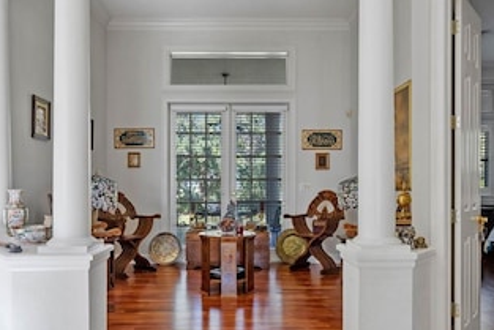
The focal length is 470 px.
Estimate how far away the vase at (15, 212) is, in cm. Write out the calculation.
Edge pixels: (15, 188), (15, 236)
True span ≈ 33.6 cm
Span in pixels = 236 − 188 = 48 px
Distance from the camera = focal length × true span ÷ span in pixels = 470 × 33.6 ÷ 48 = 329.0 cm
